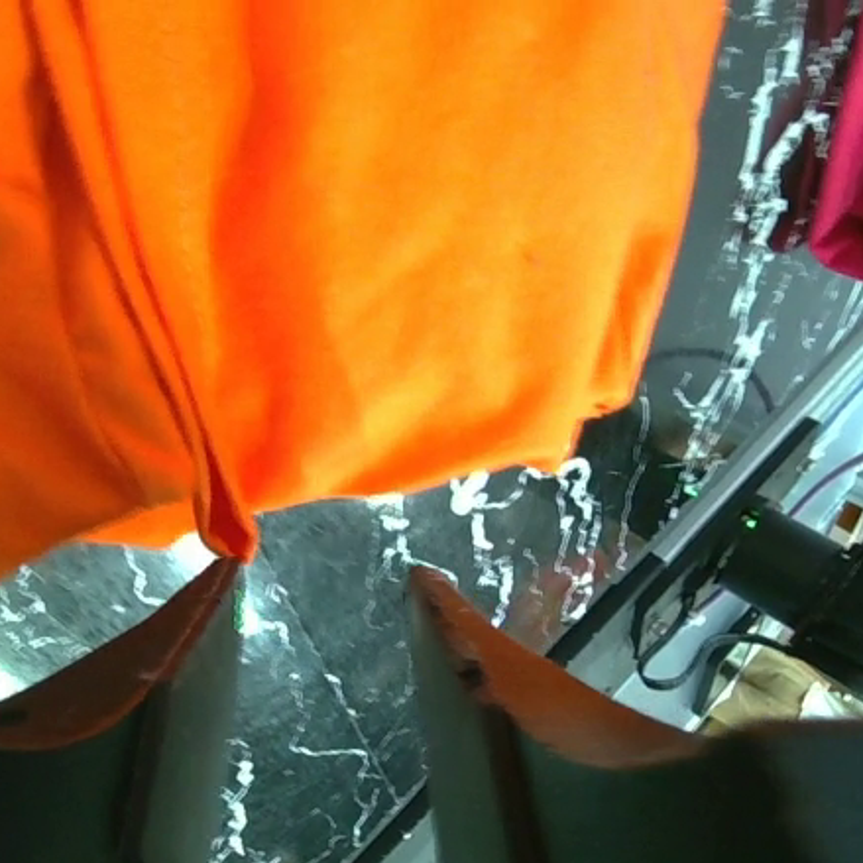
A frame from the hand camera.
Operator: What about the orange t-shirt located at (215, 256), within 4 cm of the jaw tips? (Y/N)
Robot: N
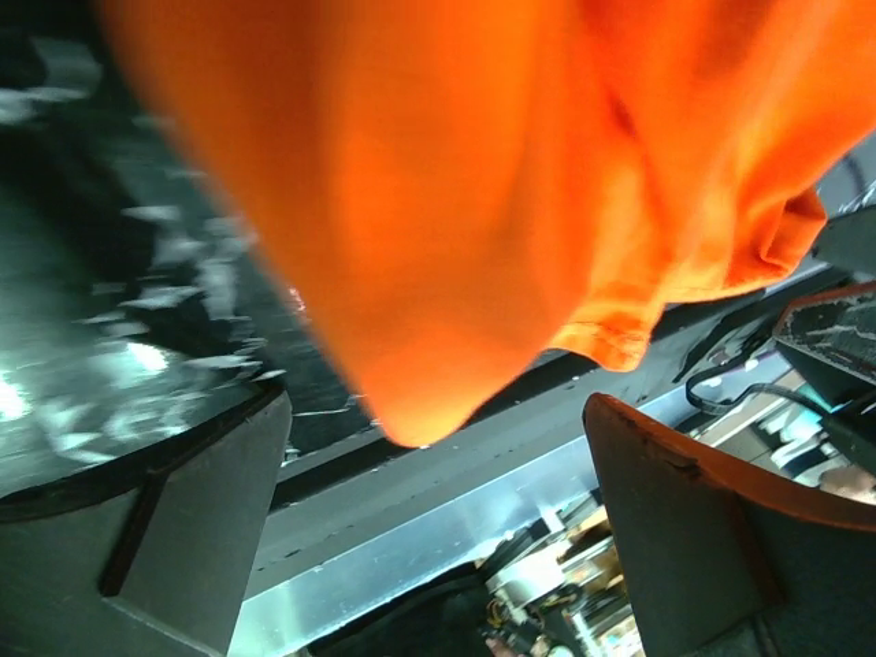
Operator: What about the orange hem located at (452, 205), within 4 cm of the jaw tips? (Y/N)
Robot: N
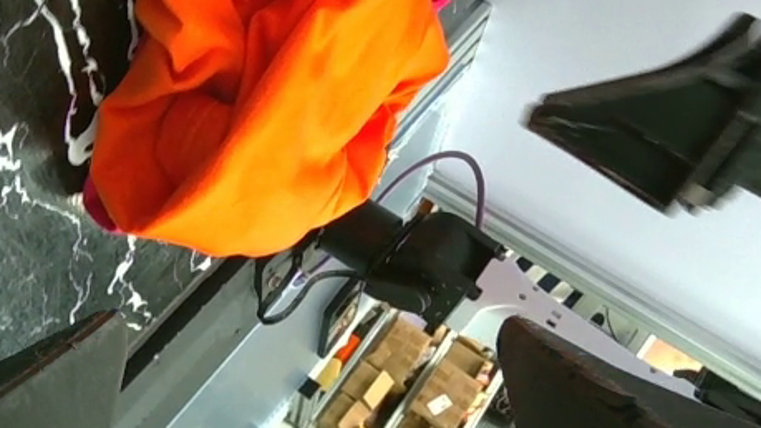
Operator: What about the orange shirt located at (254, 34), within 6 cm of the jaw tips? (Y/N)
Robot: N
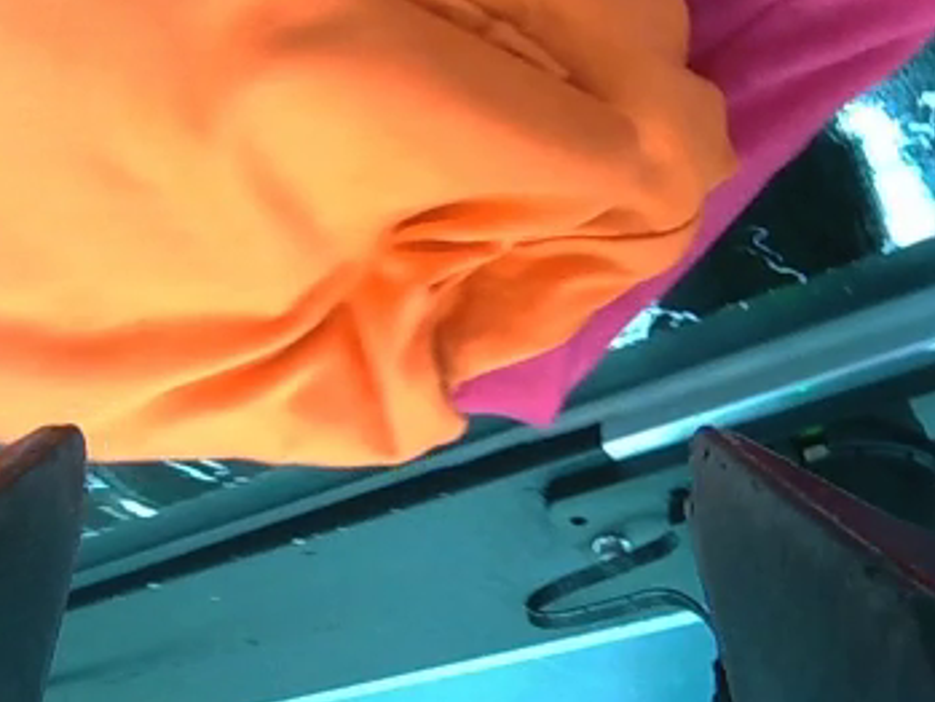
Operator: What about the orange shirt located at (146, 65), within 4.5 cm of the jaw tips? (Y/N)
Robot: N
